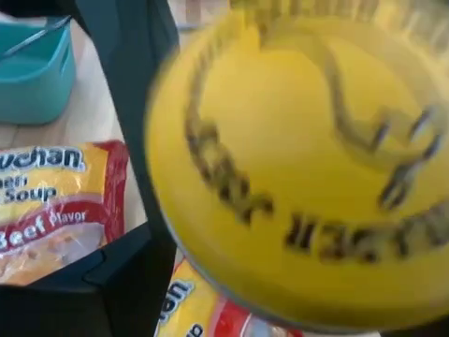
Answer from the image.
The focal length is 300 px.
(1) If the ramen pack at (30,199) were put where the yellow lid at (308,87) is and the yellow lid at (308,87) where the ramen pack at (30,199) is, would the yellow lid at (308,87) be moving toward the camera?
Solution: No
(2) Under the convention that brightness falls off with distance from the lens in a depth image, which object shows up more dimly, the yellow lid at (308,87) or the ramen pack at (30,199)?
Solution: The ramen pack
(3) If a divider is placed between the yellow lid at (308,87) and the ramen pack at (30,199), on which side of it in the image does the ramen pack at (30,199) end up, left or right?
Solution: Left
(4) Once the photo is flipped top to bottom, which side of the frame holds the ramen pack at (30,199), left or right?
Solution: Left
